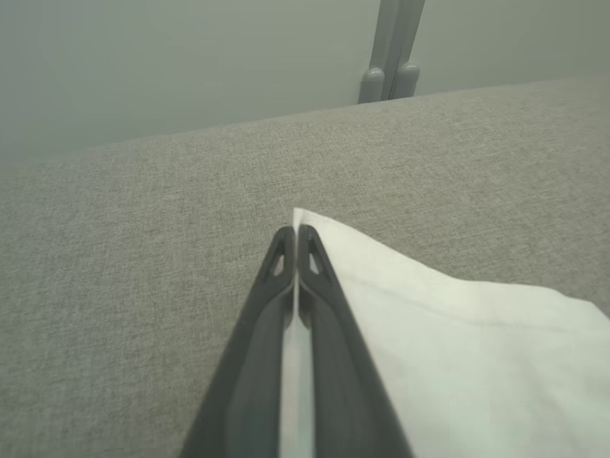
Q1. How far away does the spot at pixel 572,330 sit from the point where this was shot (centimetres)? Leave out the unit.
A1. 12.2

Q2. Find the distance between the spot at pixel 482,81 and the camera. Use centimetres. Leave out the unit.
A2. 59.2

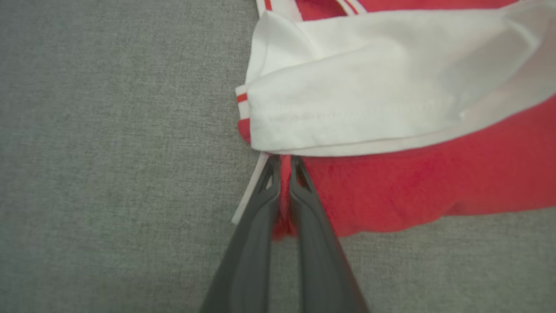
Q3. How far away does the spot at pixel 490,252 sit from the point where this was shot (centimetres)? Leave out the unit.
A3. 9.4

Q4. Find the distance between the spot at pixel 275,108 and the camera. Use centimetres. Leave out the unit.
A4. 9.4

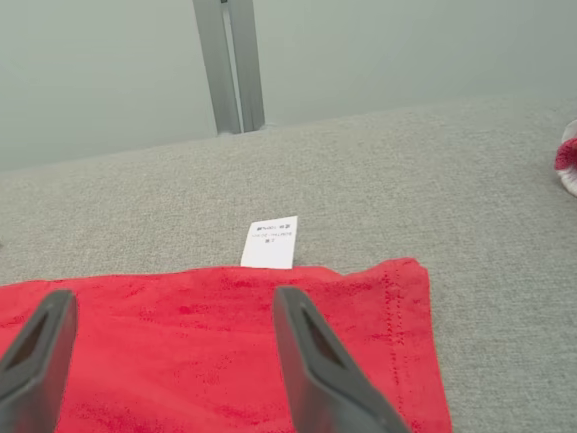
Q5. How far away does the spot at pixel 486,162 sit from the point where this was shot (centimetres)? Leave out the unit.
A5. 36.1

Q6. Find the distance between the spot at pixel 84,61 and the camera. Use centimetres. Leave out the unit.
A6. 68.8

